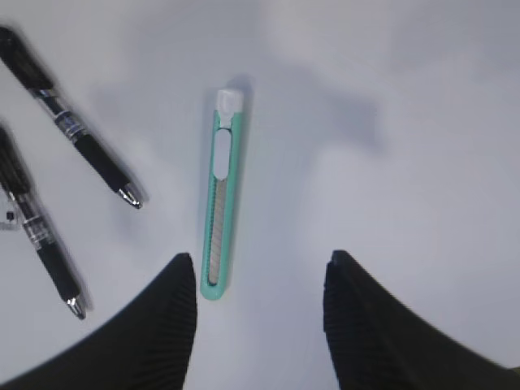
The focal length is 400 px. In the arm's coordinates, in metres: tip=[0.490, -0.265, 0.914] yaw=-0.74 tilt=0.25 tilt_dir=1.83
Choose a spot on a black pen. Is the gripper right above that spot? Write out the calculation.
Black pen: at (15, 56)
Spot straight below the gripper: (296, 167)
Offset right in the picture ≈ -0.169 m
Offset up in the picture ≈ 0.060 m
Picture right, in the arm's axes = (cos(yaw), sin(yaw)) = (cos(-0.74), sin(-0.74)) = (0.738, -0.674)
Picture up, in the arm's axes = (-sin(yaw), cos(yaw)) = (0.674, 0.738)
Move = offset right × picture right + offset up × picture up = -0.169 × (0.738, -0.674) + 0.060 × (0.674, 0.738) = (-0.084, 0.158) m
Goal = tip + move = (0.490, -0.265) + (-0.084, 0.158) = (0.406, -0.107) m
Length of the move = √((-0.084)² + 0.158²) = 0.179 m
Lined up (within 0.02 m)? 0.179 ≥ 0.02, so no
